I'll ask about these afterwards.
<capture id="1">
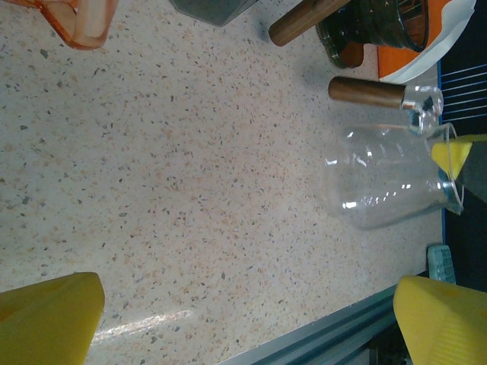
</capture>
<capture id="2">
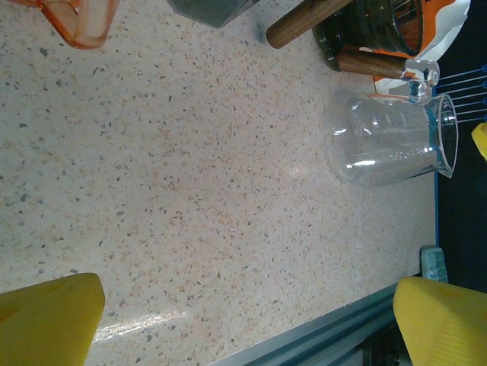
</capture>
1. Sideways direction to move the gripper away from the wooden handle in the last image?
Left.
